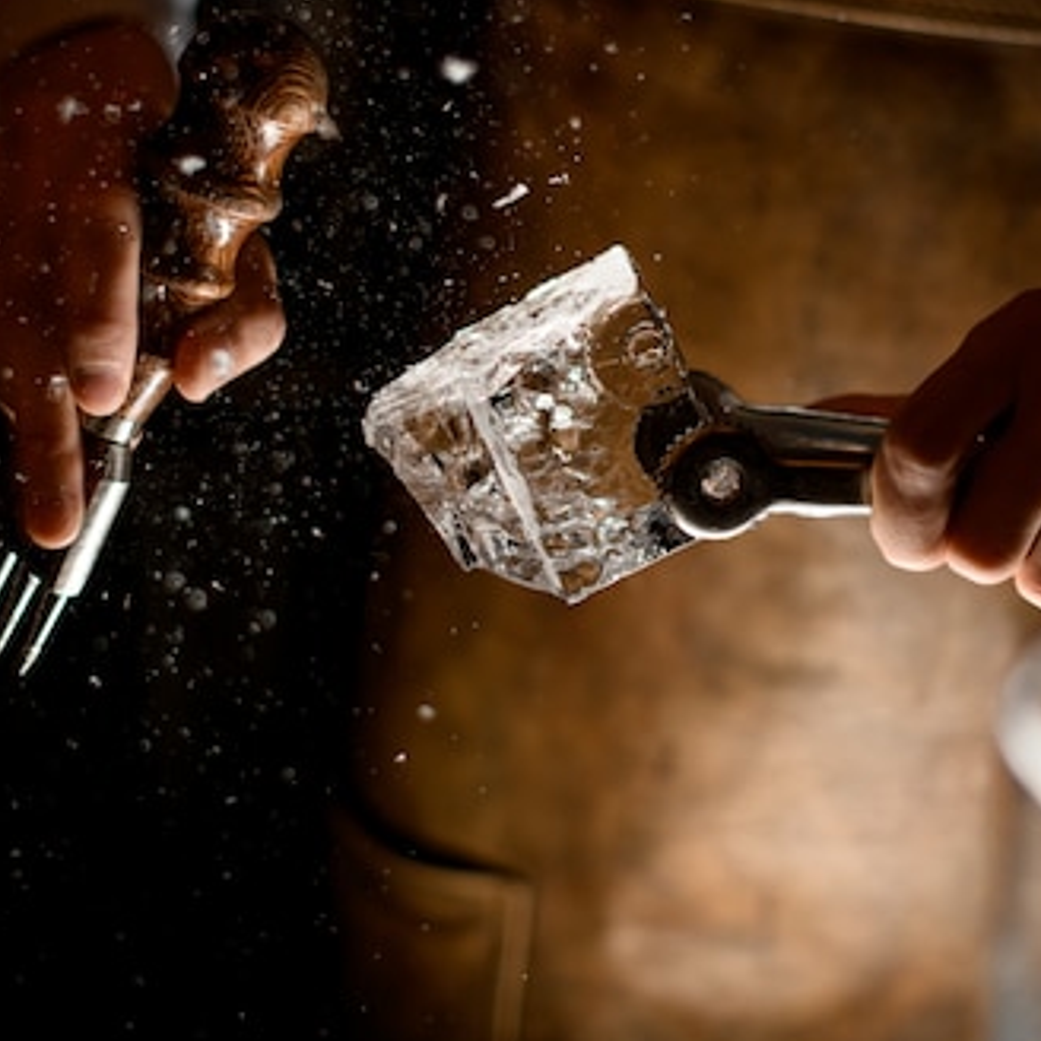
1. At what distance from the camera does the ice shard seen at [541, 433] appear? Report lengths in mm. Leave out the unit.
419
2. How much distance separates the camera from the spot at pixel [49, 112]? Report lengths in mm. Leave out the unit.
449
3. Depth ordering question: the spot at pixel [966, 642] in front of the spot at pixel [782, 433] relative to the camera? (Y/N)
N
4. distance from camera to the spot at pixel [274, 649]? Report lengths in mm. Leave out the unit.
570
